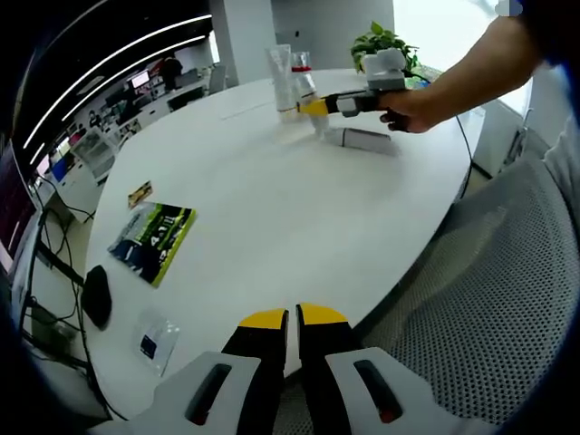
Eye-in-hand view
> Measure the point at [176, 301] to the point at [288, 109], straight line. Use cm. Digits only.
40.2
> What is the direct line distance between the point at [383, 280] and the big white bench @ [272, 208] in cm? Digits only.
14.8
> Which one is farther, camera-wise: the point at [288, 109] or the point at [290, 208]?
point at [288, 109]
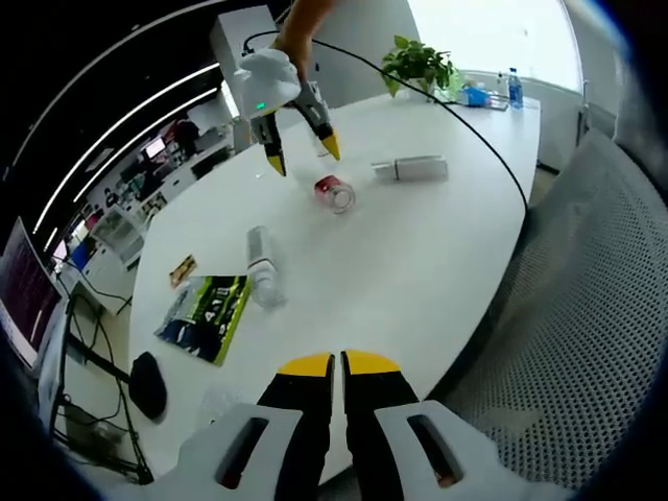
> Measure the point at [310, 221] to the white table @ [418, 251], straight line. Use cm. Digits only.
15.8
> What is the direct line distance between the point at [410, 91] and the point at [365, 215] in cm? Digits only.
96.2
> Which one is farther, camera-wise: the white table @ [418, 251] or the point at [365, 215]?
point at [365, 215]
